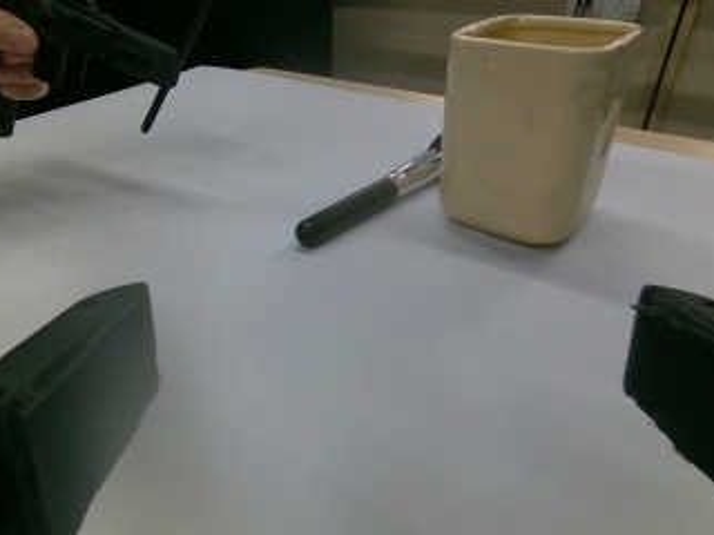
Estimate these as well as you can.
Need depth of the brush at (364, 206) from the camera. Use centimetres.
approx. 30.7 cm
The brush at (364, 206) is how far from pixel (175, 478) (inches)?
approx. 7.5 in
